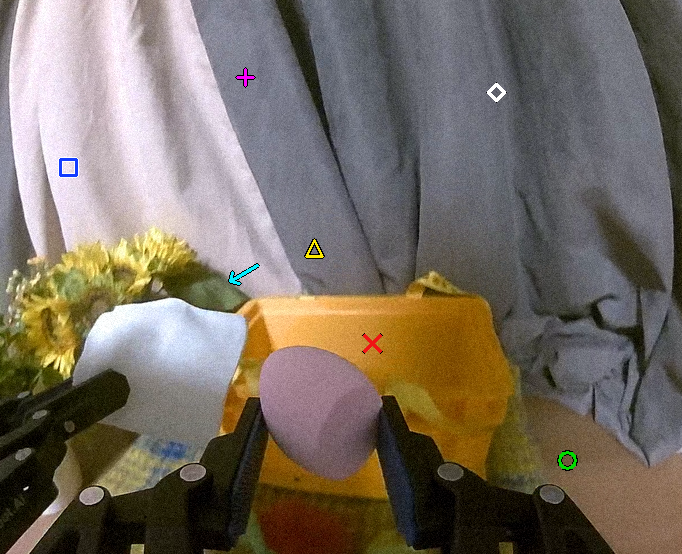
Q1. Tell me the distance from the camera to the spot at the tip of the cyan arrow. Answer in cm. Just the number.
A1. 49.9

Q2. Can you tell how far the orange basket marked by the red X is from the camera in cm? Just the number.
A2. 43.3

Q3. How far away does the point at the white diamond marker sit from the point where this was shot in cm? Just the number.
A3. 31.4

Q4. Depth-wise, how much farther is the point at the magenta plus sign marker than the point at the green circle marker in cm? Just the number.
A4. 6.6

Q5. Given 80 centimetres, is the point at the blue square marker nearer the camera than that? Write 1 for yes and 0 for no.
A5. 1

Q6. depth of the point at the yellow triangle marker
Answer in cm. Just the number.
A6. 43.9

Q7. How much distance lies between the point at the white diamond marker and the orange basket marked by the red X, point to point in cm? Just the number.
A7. 33.6

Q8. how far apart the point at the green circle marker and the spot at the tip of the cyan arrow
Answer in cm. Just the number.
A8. 51.6

